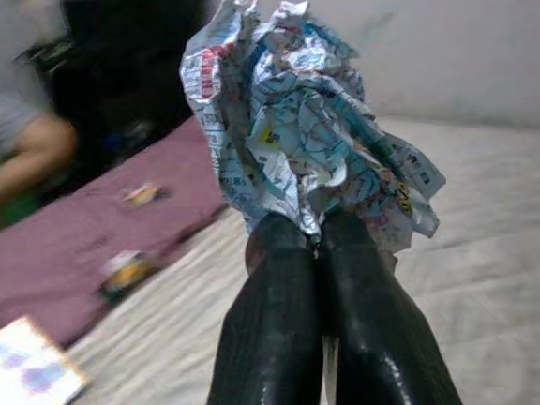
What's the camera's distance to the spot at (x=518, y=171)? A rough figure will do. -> In camera coordinates, the spot at (x=518, y=171) has a depth of 0.98 metres.
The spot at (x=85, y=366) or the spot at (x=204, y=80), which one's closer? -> Comparing the spot at (x=204, y=80) and the spot at (x=85, y=366), the smaller distance from the camera belongs to the spot at (x=204, y=80).
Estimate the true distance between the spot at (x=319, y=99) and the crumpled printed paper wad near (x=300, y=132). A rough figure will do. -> In the real scene, the spot at (x=319, y=99) and the crumpled printed paper wad near (x=300, y=132) are separated by 0.01 metres, point to point.
